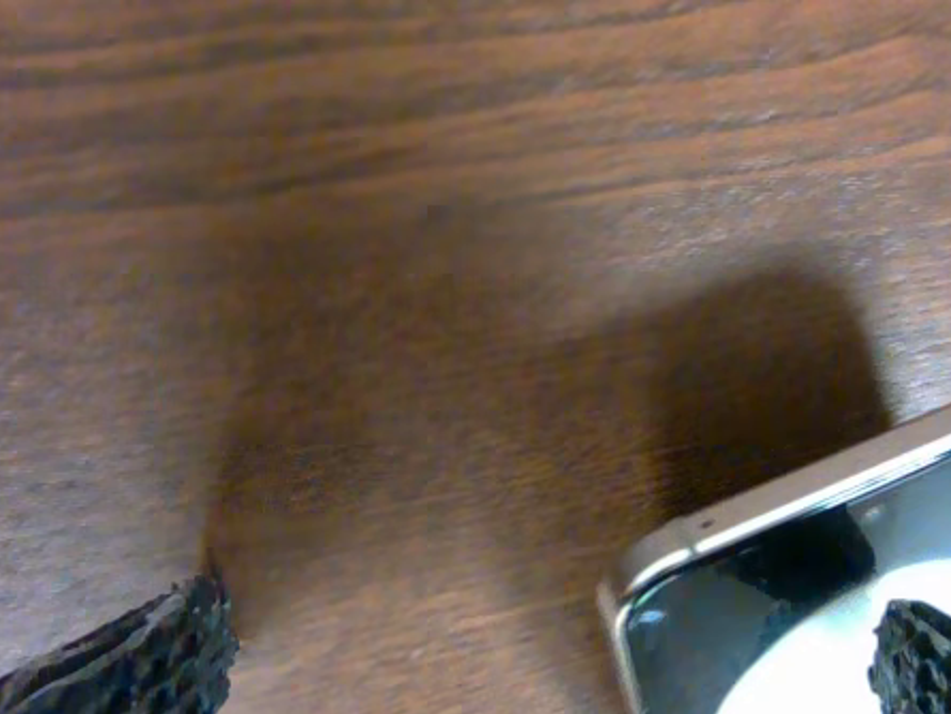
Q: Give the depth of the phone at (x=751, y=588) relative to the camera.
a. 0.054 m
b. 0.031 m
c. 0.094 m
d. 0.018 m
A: c
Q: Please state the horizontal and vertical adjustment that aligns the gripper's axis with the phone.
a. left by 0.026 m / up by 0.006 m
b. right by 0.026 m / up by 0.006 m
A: b
